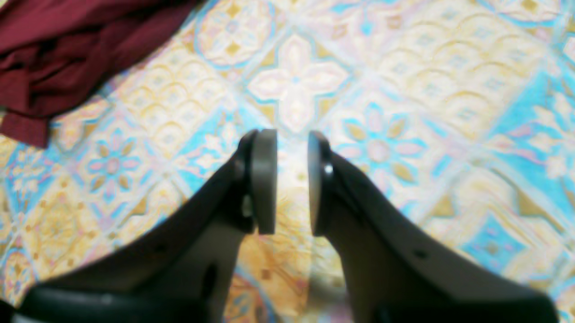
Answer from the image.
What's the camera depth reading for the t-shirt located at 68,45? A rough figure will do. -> About 243 mm
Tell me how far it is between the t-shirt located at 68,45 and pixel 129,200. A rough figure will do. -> About 170 mm
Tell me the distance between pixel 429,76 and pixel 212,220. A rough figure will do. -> About 190 mm
